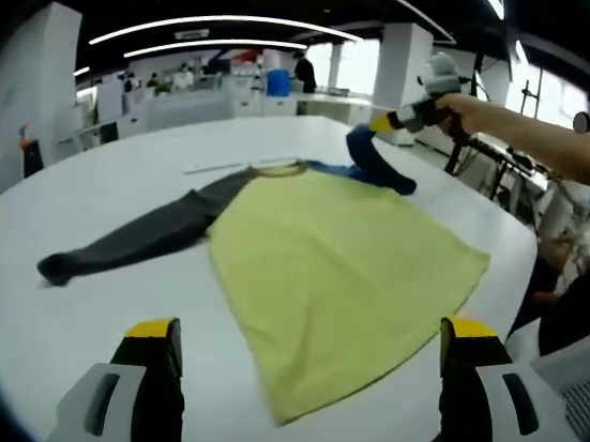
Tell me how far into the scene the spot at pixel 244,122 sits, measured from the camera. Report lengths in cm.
92.4 centimetres
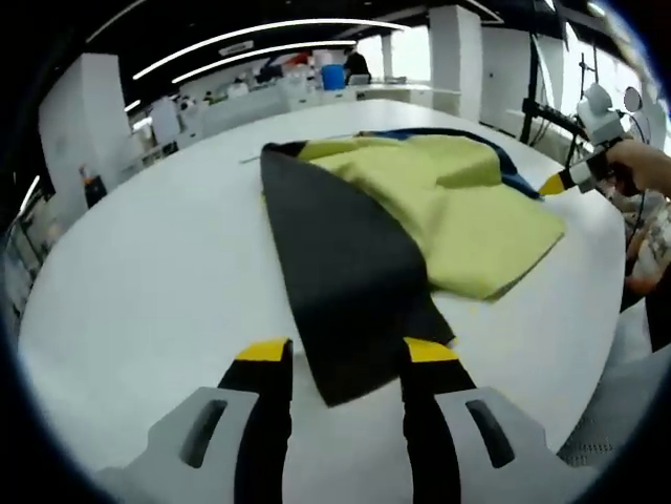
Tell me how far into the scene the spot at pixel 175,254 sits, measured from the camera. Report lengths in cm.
20.4 centimetres
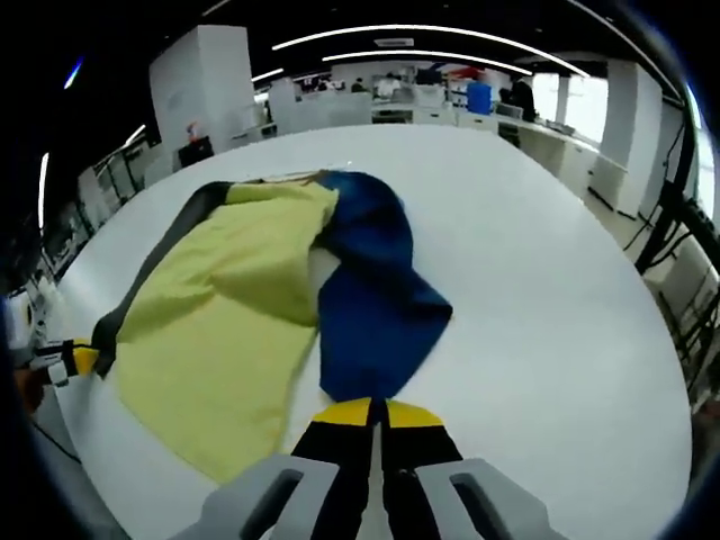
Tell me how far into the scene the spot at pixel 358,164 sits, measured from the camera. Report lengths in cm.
39.0 centimetres
